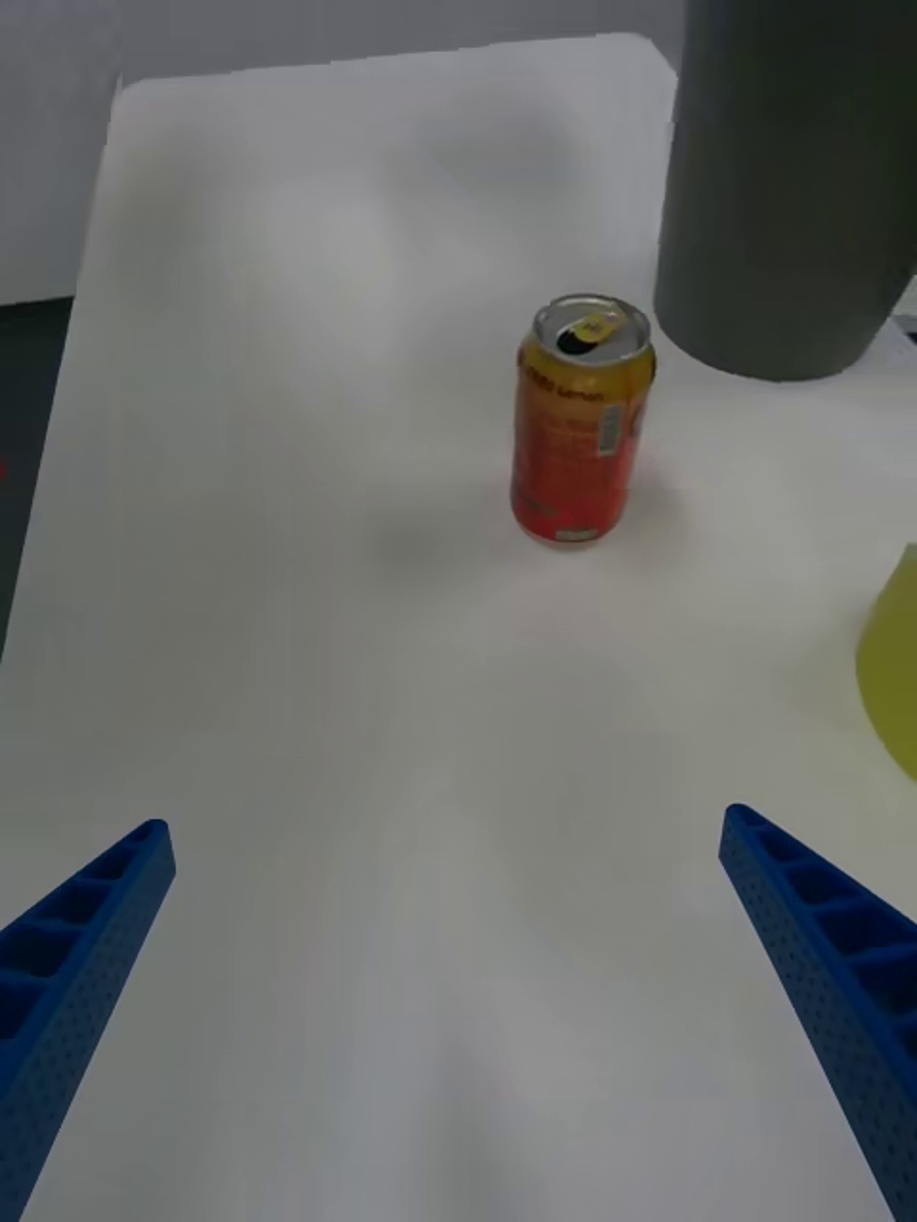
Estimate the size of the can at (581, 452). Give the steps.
True span ≈ 12.5 cm
Edge pixels: (578, 542), (589, 294)
Span in the image = √((589 - 578)² + (542 - 294)²) = 248 px
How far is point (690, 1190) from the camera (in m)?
0.260
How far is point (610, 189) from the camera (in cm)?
68.9
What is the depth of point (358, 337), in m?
0.549
